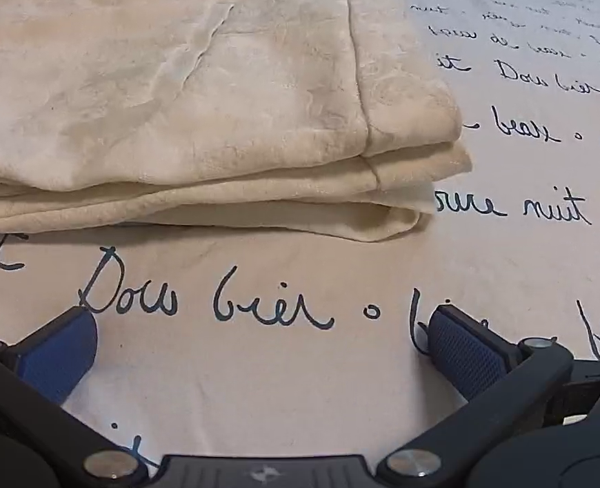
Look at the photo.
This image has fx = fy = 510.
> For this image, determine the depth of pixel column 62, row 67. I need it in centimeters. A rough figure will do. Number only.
21
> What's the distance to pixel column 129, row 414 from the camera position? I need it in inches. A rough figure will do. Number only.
5
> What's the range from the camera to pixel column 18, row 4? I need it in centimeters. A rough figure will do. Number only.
26
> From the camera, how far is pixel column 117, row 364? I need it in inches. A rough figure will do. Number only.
5
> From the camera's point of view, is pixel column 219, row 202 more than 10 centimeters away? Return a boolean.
True
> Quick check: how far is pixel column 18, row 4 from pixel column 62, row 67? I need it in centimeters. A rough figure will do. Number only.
10
